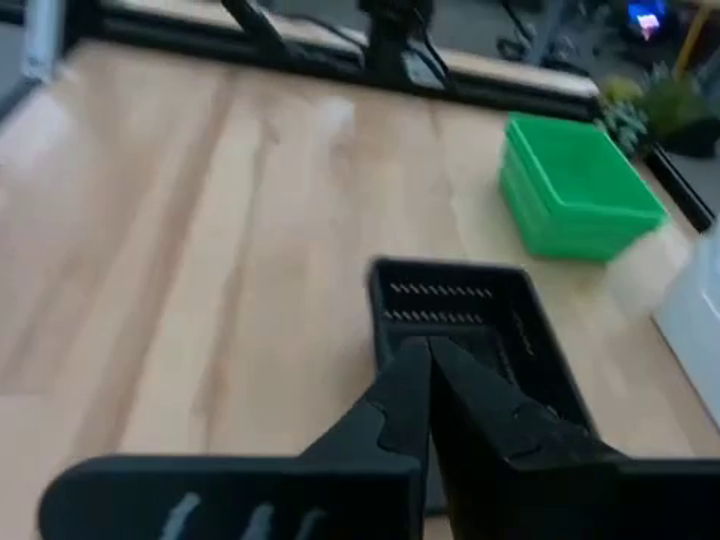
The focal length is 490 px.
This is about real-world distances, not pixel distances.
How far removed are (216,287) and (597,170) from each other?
0.392 meters

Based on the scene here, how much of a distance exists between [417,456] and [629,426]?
33.7 cm

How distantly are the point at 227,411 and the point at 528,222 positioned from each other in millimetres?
305

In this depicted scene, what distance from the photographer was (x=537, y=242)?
1.404 ft

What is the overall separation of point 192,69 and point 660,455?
0.592m

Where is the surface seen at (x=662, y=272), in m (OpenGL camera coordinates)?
(0.296, -0.002, -0.462)

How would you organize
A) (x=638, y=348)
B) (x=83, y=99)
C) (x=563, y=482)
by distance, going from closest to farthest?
(x=563, y=482), (x=638, y=348), (x=83, y=99)

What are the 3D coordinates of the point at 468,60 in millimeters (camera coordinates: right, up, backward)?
(167, 321, -740)

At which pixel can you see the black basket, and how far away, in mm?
(474, 324), 348 mm

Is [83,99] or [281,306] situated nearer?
[281,306]

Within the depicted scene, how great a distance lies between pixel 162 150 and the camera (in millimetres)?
452

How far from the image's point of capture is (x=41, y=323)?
0.307 meters

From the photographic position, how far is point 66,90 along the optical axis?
49.4 centimetres

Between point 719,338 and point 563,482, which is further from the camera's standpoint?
point 719,338

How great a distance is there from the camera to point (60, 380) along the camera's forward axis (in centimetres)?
28.3

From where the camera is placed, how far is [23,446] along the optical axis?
0.255 m

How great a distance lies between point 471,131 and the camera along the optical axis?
59.1 cm

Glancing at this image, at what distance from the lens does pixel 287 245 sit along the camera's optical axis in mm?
394
